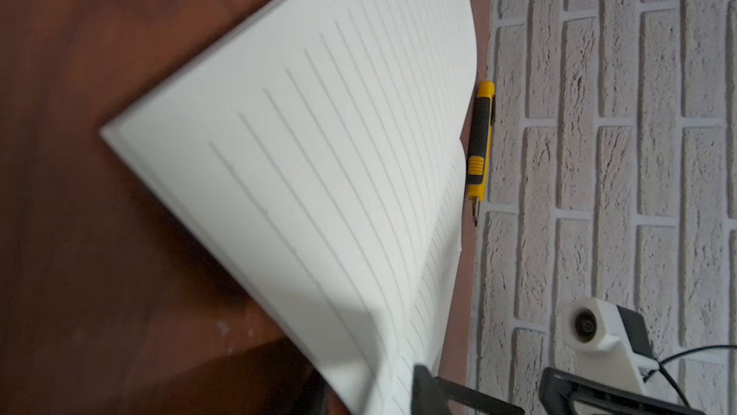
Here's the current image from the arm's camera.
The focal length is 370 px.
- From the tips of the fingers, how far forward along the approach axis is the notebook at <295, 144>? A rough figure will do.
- It's 0.01 meters.
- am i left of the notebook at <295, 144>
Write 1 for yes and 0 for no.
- 0
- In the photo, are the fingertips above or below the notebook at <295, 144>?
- The fingertips appear below the notebook at <295, 144> in the photo.
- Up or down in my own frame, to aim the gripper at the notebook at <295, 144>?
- Go up.
